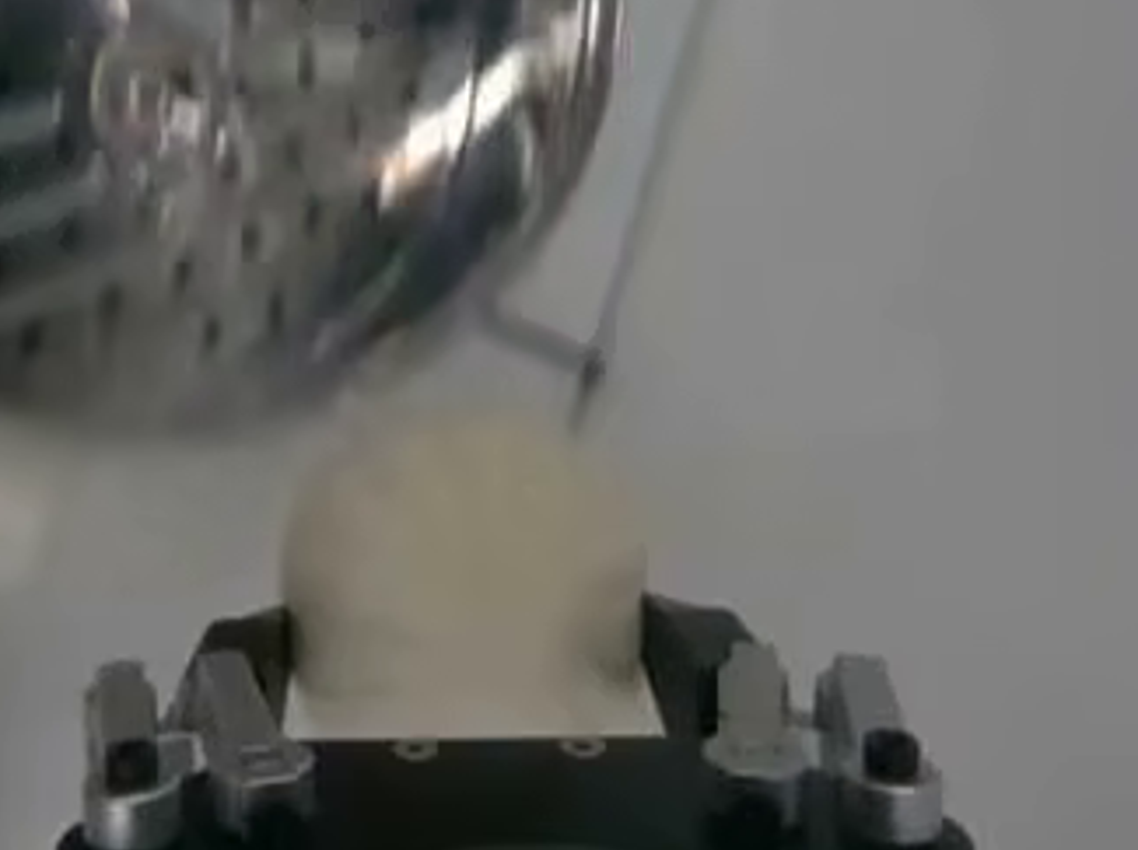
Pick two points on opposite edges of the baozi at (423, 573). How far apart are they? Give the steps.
Real span ≈ 7.3 cm
Endpoints: (281, 573), (642, 573)
Span in pixels = 642 - 281 = 361 px
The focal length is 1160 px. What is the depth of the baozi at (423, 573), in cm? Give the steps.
Distance from the camera = focal length × real span / span in pixels = 1160 × 7.3 / 361 = 23.5 cm
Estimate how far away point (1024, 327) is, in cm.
55.8
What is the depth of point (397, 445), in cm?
24.0
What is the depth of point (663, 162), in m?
0.60
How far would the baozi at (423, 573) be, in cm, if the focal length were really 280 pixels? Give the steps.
Distance from the camera = focal length × real span / span in pixels = 280 × 7.3 / 361 = 5.7 cm
